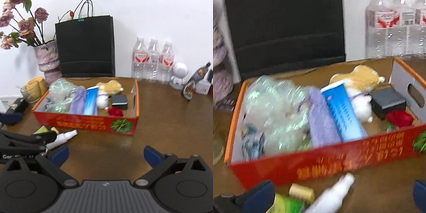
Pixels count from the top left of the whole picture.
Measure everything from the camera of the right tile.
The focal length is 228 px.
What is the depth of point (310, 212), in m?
0.25
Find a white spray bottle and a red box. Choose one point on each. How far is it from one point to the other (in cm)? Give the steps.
White spray bottle: at (327, 209), depth: about 25.7 cm
Red box: at (347, 162), depth: about 30.8 cm
Gap across the image: about 5.5 cm
Depth gap = 30.8 - 25.7 = 5.1 cm
Straight-line distance = sqrt(gap across the image^2 + depth gap^2) = sqrt(5.5^2 + 5.1^2) = 7.5 cm
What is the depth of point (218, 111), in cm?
47.4
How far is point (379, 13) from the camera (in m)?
0.52
